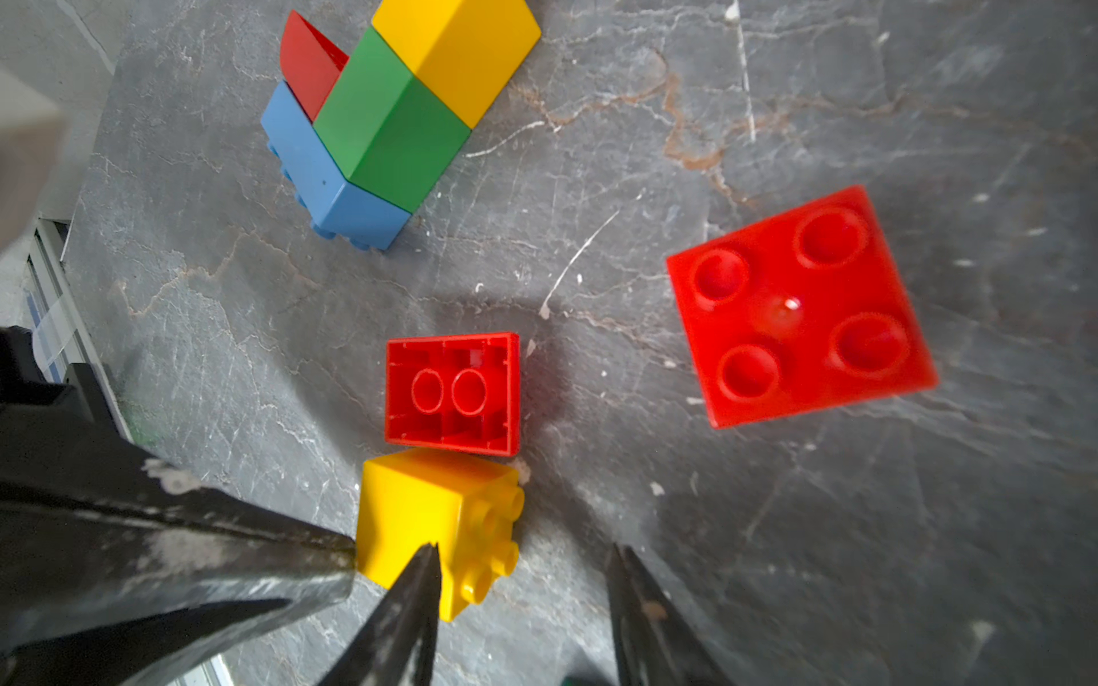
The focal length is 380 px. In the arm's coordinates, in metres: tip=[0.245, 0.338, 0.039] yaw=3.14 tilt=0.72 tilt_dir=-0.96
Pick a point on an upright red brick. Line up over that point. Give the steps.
Upright red brick: pixel (799, 306)
Spot straight below the gripper: (570, 529)
Offset right in the image ≈ 0.056 m
Offset up in the image ≈ 0.052 m
Image right, in the arm's axes = (cos(yaw), sin(yaw)) = (cos(3.14), sin(3.14)) = (-1.000, 0.002)
Image up, in the arm's axes = (-sin(yaw), cos(yaw)) = (-0.002, -1.000)
Move = offset right × image right + offset up × image up = 0.056 × (-1.000, 0.002) + 0.052 × (-0.002, -1.000) = (-0.056, -0.052) m
Target = tip + move = (0.245, 0.338) + (-0.056, -0.052) = (0.189, 0.286) m
Length of the move = √((-0.056)² + (-0.052)²) = 0.076 m
Lined up before moving (within 0.02 m)? 0.076 ≥ 0.02, so no
